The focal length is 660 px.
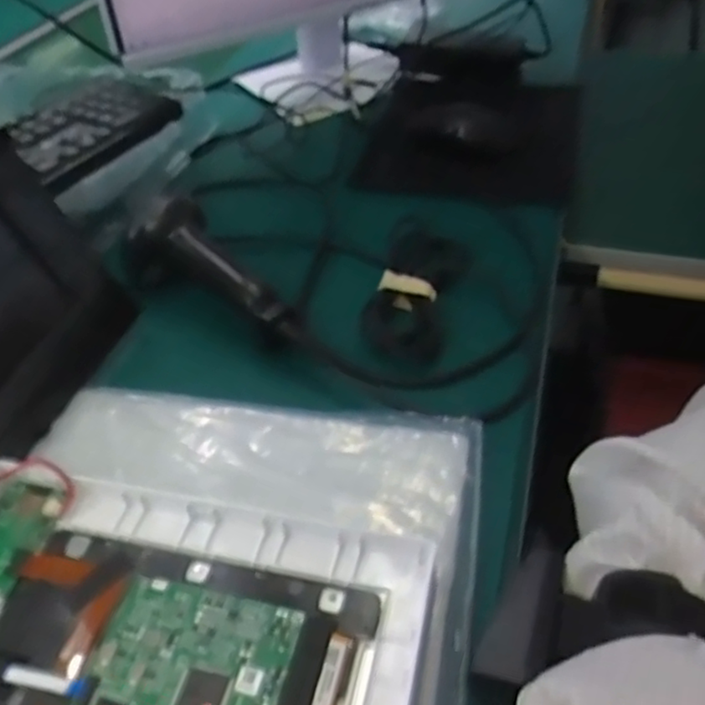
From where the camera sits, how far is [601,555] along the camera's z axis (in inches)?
11.93

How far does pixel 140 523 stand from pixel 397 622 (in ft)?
0.500

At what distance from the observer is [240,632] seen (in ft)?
1.012

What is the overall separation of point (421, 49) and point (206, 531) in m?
0.659

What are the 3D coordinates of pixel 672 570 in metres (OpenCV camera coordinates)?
(0.139, 0.095, 0.287)

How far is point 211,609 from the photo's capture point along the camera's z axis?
1.039ft

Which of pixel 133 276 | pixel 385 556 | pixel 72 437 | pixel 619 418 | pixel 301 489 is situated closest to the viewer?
pixel 385 556

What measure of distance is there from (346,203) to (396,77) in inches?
12.12

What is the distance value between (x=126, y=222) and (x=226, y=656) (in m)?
0.425

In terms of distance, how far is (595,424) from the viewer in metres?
1.269

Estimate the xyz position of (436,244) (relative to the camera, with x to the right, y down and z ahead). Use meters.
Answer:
(0.070, -0.090, 0.551)

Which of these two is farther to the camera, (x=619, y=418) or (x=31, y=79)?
(x=619, y=418)

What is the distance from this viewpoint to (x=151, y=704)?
288 millimetres

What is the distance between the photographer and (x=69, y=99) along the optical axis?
61.9 centimetres

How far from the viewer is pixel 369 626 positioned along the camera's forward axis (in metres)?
0.310

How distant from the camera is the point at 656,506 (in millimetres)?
304

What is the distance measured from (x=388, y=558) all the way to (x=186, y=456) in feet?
0.454

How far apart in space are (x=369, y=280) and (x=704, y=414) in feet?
0.902

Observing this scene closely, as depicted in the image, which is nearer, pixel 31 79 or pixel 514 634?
pixel 514 634

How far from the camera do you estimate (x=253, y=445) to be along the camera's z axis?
40.4 cm

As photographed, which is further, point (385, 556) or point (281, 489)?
point (281, 489)

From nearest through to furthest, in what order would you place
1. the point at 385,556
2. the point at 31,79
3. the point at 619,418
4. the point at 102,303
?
the point at 385,556, the point at 102,303, the point at 31,79, the point at 619,418

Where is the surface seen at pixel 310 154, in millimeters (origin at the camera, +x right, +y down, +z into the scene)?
(-43, -201, 670)
